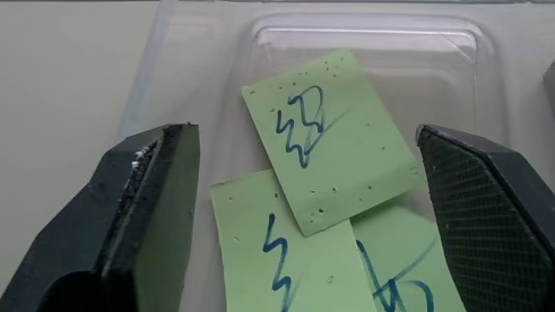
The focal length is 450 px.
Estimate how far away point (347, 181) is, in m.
0.164
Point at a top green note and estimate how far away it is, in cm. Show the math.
Location: (331, 138)
Edge pixels: (272, 163), (388, 113)
Size in pixels = √((388 - 272)² + (163 - 113)²) = 126 px
True size ≈ 4.9 cm
Distance = focal length · true size / size in pixels = 450 · 4.9 / 126 = 17.5 cm
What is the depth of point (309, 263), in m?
0.151
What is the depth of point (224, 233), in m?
0.163
